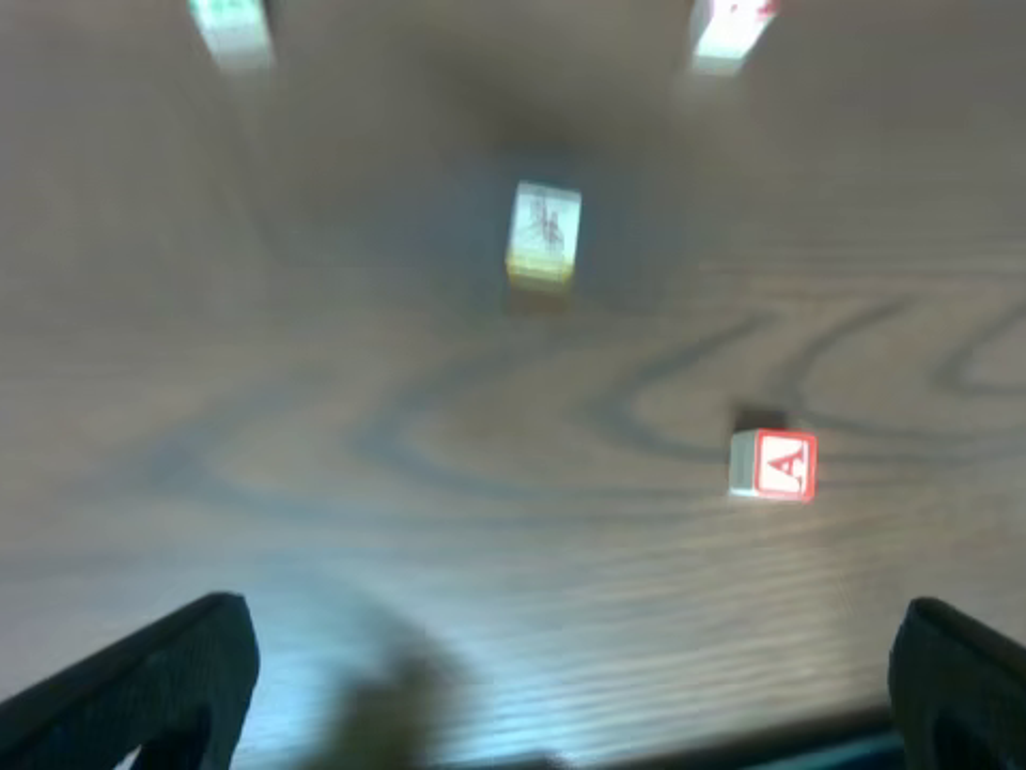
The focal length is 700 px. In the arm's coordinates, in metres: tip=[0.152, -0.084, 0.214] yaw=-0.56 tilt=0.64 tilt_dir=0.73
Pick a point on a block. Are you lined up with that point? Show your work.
Block: at (772, 458)
Spot straight below the gripper: (464, 533)
Error right in the picture ≈ 0.136 m
Error up in the picture ≈ 0.035 m
Picture right, in the arm's axes = (cos(yaw), sin(yaw)) = (cos(-0.56), sin(-0.56)) = (0.847, -0.531)
Picture up, in the arm's axes = (-sin(yaw), cos(yaw)) = (0.531, 0.847)
Move = error right · picture right + error up · picture up = 0.136 · (0.847, -0.531) + 0.035 · (0.531, 0.847) = (0.134, -0.043) m
New position = tip + move = (0.152, -0.084) + (0.134, -0.043) = (0.286, -0.127) m
Length of the move = √(0.134² + (-0.043)²) = 0.141 m
Lined up (within 0.02 m)? 0.141 ≥ 0.02, so no
